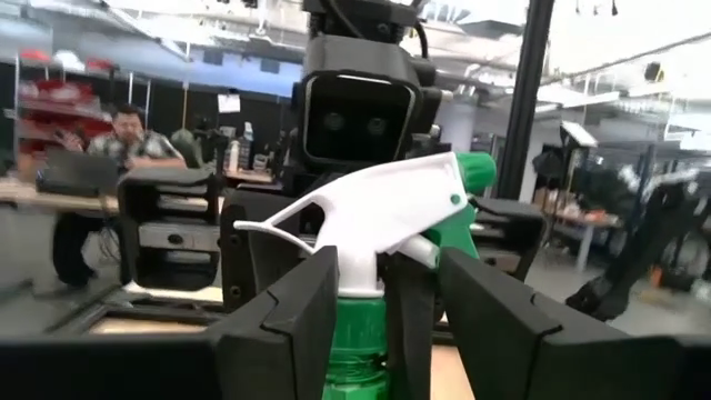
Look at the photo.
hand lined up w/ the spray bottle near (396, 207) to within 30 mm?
yes

